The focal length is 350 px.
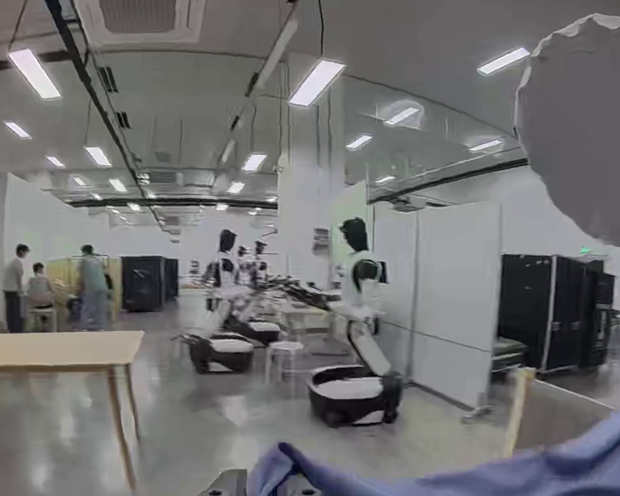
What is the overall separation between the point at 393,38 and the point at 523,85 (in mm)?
5105

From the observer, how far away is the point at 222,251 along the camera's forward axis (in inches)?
143.91

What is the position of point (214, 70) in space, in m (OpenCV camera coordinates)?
(-1.713, -3.560, 6.205)

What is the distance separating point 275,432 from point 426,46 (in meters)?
6.243

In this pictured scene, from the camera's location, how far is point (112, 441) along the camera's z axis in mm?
1822

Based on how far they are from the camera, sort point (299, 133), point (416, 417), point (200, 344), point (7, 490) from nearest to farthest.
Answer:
1. point (7, 490)
2. point (416, 417)
3. point (200, 344)
4. point (299, 133)

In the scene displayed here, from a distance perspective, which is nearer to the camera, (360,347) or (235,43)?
(360,347)

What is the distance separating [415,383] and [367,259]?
5.441ft

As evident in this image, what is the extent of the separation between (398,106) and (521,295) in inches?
208.44

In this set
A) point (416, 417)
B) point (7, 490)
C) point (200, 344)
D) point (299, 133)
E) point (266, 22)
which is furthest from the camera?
point (299, 133)

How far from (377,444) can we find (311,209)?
4.460m

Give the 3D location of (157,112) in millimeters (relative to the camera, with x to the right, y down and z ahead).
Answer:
(-3446, -3372, 7465)

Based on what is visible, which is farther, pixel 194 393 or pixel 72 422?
pixel 194 393

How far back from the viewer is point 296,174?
607.8 cm

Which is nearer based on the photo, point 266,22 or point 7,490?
point 7,490

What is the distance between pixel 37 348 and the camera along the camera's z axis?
140.4 centimetres

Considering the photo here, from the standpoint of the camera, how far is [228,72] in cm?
631.9

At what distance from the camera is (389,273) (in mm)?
3906

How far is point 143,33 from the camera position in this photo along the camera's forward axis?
2522 mm

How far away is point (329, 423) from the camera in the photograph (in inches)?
91.75

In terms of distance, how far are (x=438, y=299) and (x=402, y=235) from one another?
86.3 centimetres

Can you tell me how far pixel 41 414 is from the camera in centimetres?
202.4

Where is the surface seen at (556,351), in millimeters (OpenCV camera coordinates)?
(3028, 1055, 3455)
